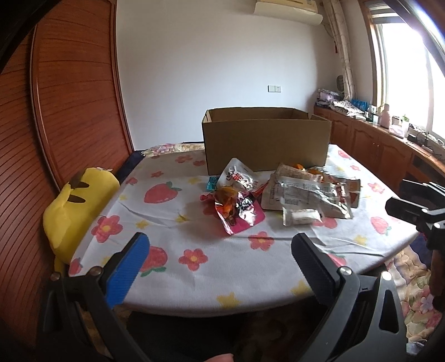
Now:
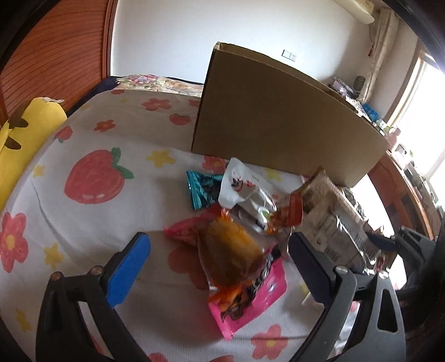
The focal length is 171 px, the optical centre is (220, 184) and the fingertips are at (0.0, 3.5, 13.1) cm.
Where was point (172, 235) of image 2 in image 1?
[203, 200]
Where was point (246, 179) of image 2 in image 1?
[238, 171]
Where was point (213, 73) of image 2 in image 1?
[206, 135]
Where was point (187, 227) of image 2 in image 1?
[209, 195]
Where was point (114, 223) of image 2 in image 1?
[176, 205]
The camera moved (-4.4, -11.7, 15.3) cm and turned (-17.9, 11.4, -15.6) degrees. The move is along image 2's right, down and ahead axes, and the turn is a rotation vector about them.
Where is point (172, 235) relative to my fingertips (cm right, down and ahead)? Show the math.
Same point in image 1: (203, 200)
Lens distortion: small
Without the rotation = (203, 200) rotated by (17.9, -11.4, 15.6) degrees = (170, 135)
Disparity in y = 135 − 235 = -100 px
Pixels from centre = 135 − 184 = -49 px
Depth = (focal length × move down − pixels from centre × move ahead) ÷ disparity = (171 × (-11.7) − (-49) × 15.3) ÷ (-100) = (-2000.7 − (-749.7)) ÷ (-100) = -1251 ÷ (-100) = 12.5 cm
Right of the camera ≈ -3.7 cm
Down from the camera ≈ 3.9 cm
From the fingertips = (right, down, depth) − fingertips = (-3.7, 3.9, 12.5) − (0.0, 3.5, 13.1) = (-3.7, 0.4, -0.6) cm
Between the fingers? maybe
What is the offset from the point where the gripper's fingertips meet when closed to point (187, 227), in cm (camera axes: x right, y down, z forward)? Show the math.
Same point in image 1: (209, 195)
Lens distortion: small
Without the rotation = (209, 195) rotated by (17.9, -11.4, 15.6) degrees = (178, 132)
Disparity in y = 132 − 227 = -95 px
Pixels from centre = 132 − 184 = -52 px
Depth = (focal length × move down − pixels from centre × move ahead) ÷ disparity = (171 × (-11.7) − (-52) × 15.3) ÷ (-95) = (-2000.7 − (-795.6)) ÷ (-95) = -1205.1 ÷ (-95) = 12.7 cm
Right of the camera = (x − centre x) × depth ÷ focal length = (187 − 220) × 12.7 ÷ 171 = -2.5 cm
Down from the camera = (y − centre y) × depth ÷ focal length = (227 − 184) × 12.7 ÷ 171 = 3.2 cm
From the fingertips = (right, down, depth) − fingertips = (-2.5, 3.2, 12.7) − (0.0, 3.5, 13.1) = (-2.5, -0.3, -0.4) cm
Between the fingers? maybe
